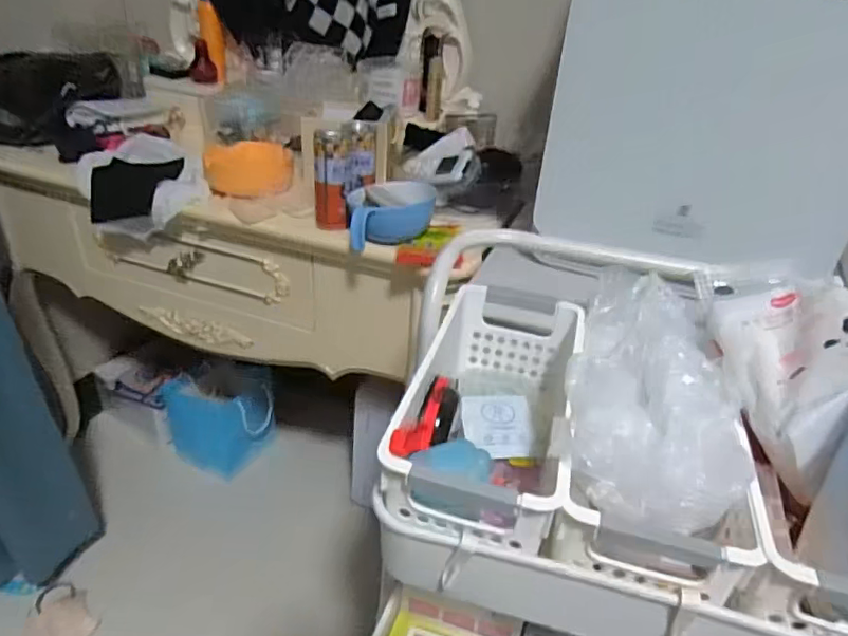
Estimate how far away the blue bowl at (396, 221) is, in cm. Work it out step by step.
Edge pixels: (346, 203), (435, 203)
Real size ≈ 12.3 cm
Apparent size = 435 - 346 = 89 px
Focal length ≈ 600 px
Distance from the camera = focal length · real size / apparent size = 600 · 12.3 / 89 = 82.9 cm
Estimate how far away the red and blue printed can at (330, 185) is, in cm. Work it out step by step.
Edge pixels: (329, 128), (330, 230)
Real size ≈ 14.4 cm
Apparent size = √((330 - 329)² + (230 - 128)²) = 102 px
Distance from the camera = focal length · real size / apparent size = 600 · 14.4 / 102 = 84.7 cm
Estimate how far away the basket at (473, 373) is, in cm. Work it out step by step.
Edge pixels: (484, 286), (435, 533)
Real size ≈ 22.4 cm
Apparent size = √((484 - 435)² + (533 - 286)²) = 252 px
Distance from the camera = focal length · real size / apparent size = 600 · 22.4 / 252 = 53.3 cm
